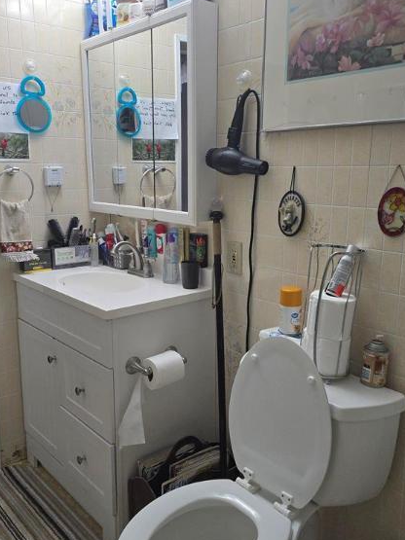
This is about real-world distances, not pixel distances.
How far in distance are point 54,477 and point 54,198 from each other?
122cm

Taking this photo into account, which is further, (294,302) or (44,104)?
(44,104)

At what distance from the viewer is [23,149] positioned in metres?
2.04

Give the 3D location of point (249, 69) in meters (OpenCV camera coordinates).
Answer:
(0.15, -0.66, 1.58)

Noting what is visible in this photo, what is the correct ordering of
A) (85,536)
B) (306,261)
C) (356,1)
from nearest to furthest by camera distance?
(356,1), (306,261), (85,536)

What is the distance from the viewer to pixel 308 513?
1.26 metres

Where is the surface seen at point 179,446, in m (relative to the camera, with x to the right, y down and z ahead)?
(-0.08, 0.63, 1.72)

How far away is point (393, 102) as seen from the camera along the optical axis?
1.21 metres

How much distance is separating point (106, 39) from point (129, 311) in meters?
1.19

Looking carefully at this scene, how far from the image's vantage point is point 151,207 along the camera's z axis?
196 centimetres

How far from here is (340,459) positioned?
1.20m

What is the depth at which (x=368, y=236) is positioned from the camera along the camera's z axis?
52.3 inches

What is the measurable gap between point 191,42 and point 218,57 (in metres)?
0.11

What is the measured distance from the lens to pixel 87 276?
2.11 metres

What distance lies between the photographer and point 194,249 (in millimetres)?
1859

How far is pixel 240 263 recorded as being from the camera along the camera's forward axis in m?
1.72

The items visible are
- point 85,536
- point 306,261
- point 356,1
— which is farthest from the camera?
point 85,536

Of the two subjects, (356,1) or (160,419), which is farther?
(160,419)

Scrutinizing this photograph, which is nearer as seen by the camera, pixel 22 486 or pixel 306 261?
pixel 306 261

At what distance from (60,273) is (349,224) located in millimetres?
1255

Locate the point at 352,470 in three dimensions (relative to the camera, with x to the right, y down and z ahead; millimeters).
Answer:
(376, 502, 1215)

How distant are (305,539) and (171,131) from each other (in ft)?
4.61

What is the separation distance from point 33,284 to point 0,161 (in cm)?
54
